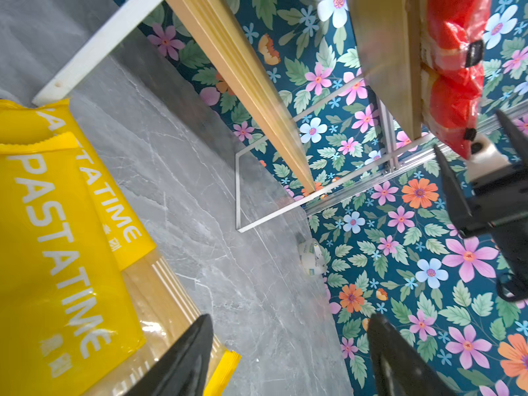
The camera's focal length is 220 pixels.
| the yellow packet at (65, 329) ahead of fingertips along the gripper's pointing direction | 2.8 cm. |
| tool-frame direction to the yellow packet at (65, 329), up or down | Down. |
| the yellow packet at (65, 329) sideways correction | Left by 13.8 cm. |
